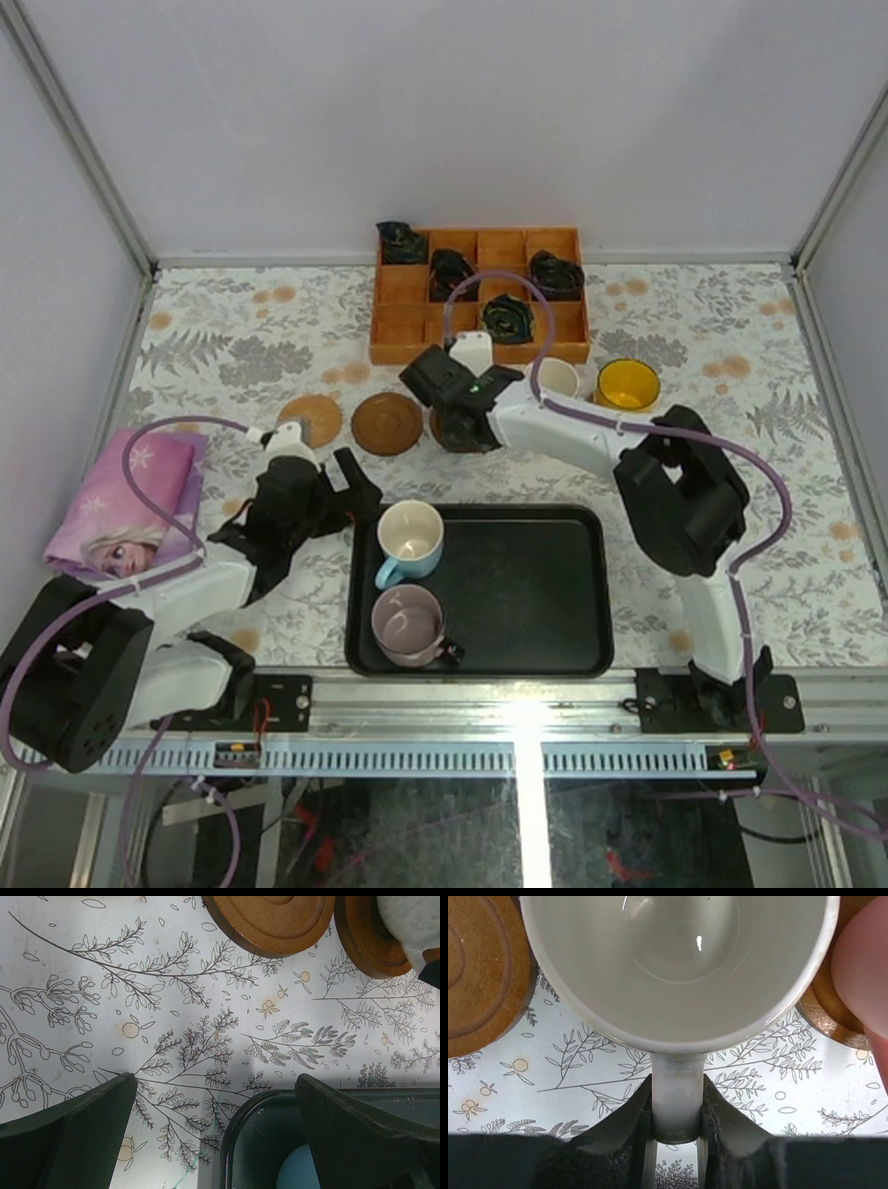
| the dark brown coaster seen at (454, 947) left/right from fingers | left: 4.5 in |
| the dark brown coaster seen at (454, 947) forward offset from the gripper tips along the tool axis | 2.4 in |
